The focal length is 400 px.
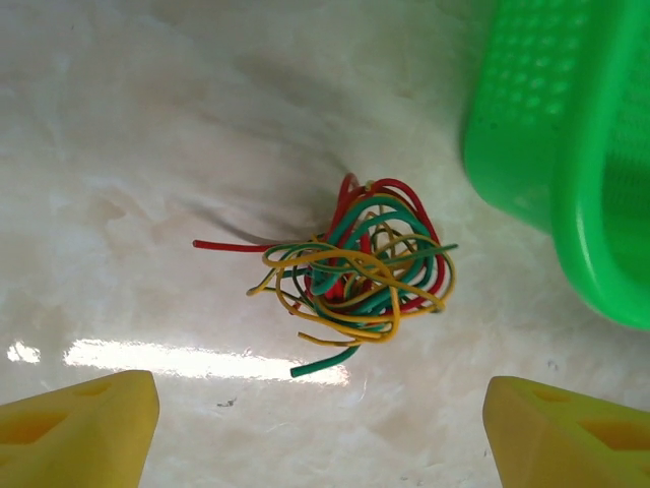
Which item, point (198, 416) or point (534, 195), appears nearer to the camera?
point (534, 195)

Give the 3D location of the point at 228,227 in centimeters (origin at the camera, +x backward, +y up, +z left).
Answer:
(-18.0, 0.9, 4.1)

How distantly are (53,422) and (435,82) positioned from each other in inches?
7.92

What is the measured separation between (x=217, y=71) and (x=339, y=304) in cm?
10.7

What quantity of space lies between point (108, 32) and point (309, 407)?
0.646 ft

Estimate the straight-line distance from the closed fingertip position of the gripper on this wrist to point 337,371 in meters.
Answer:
0.131

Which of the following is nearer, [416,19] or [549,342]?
[416,19]

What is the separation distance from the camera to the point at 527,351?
0.271 metres

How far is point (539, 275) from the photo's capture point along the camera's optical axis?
0.258 metres

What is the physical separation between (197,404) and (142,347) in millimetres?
41

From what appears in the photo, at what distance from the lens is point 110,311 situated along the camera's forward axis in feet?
0.562

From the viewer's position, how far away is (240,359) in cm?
19.8

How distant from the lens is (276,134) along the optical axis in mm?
178

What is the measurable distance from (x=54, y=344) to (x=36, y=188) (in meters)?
0.065

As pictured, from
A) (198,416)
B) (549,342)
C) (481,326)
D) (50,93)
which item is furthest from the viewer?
(549,342)

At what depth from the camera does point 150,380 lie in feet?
0.303

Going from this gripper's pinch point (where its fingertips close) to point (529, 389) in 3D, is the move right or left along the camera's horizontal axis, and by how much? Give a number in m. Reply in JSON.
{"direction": "right", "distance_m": 0.042}

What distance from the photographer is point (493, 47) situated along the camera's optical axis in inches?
7.38

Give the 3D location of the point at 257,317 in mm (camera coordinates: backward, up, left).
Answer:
(-196, -34, 30)

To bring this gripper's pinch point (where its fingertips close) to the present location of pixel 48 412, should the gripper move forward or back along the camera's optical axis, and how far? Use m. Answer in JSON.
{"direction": "back", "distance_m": 0.022}

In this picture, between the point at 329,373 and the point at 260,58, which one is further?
the point at 329,373

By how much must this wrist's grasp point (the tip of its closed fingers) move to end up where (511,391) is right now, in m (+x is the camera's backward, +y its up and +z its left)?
(0.011, 0.004, -0.039)

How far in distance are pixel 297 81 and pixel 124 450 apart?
152 mm

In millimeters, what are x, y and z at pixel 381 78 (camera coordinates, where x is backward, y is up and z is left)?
(-189, 80, -30)

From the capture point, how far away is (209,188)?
17.4cm

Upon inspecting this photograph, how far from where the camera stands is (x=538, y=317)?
267 millimetres

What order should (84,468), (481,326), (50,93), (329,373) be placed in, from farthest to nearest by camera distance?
(481,326), (329,373), (50,93), (84,468)
